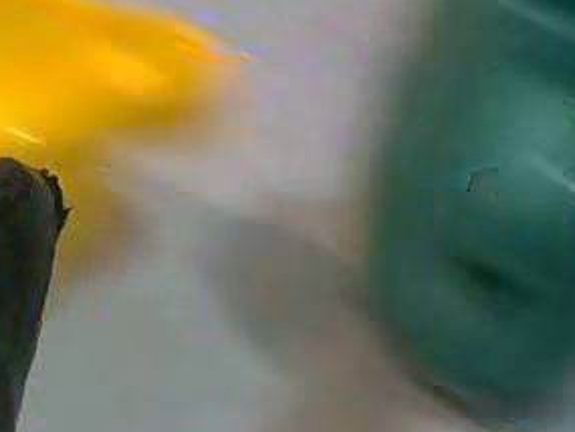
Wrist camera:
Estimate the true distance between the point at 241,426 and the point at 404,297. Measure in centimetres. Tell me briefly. Straight-line distance, the point at 241,426 to the point at 404,297: 4.7cm.
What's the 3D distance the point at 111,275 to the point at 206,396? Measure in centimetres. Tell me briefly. The real-world distance between the point at 111,275 and the point at 206,396 is approximately 4.4cm.
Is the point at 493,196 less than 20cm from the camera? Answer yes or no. yes
